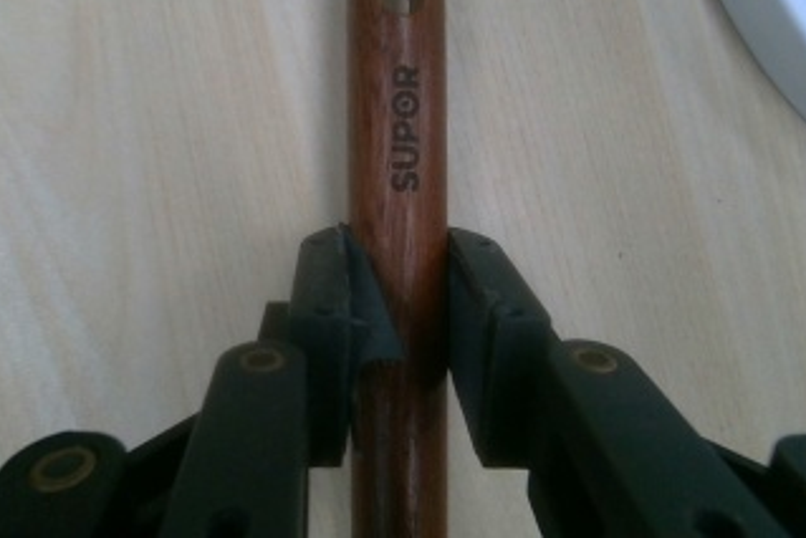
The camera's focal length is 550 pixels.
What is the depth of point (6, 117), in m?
0.11
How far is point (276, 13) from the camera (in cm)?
11.7
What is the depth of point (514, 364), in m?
0.07
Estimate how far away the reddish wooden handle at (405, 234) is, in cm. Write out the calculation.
Actual size ≈ 1.4 cm
Endpoints: (357, 234), (445, 234)
Size in pixels = 445 - 357 = 88 px
Depth = focal length * actual size / size in pixels = 550 * 1.4 / 88 = 8.8 cm
